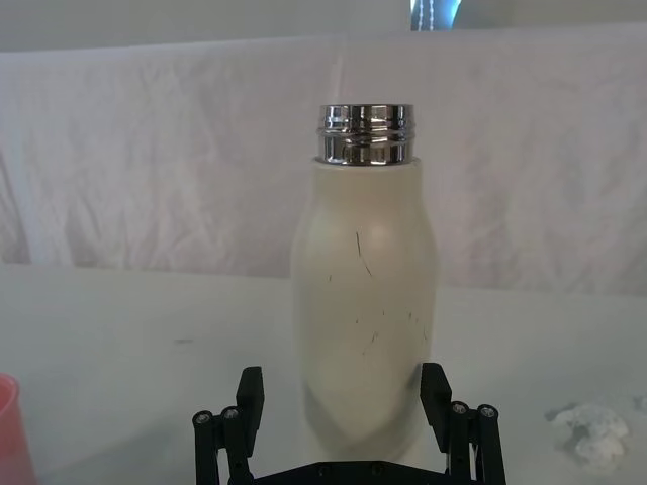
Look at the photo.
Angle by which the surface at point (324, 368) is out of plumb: 2°
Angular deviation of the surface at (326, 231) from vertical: 28°
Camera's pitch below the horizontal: 19°
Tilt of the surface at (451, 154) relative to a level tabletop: 90°
